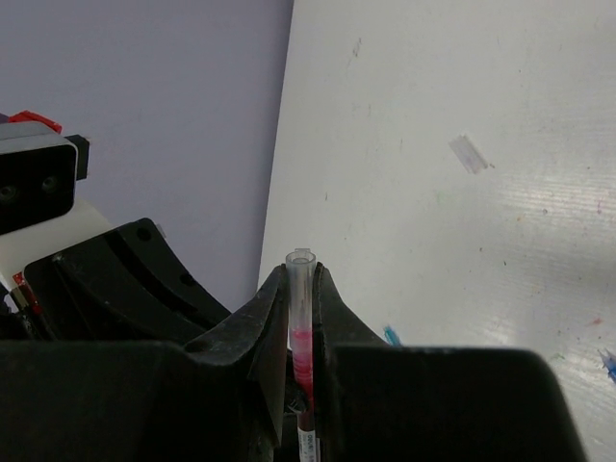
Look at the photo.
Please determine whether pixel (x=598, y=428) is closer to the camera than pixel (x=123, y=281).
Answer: no
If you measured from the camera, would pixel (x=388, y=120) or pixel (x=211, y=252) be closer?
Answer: pixel (x=388, y=120)
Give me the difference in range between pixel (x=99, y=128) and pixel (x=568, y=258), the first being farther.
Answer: 0.350 meters
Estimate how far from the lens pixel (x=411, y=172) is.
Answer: 0.423 meters
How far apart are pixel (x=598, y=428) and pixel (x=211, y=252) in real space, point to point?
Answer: 0.640 meters
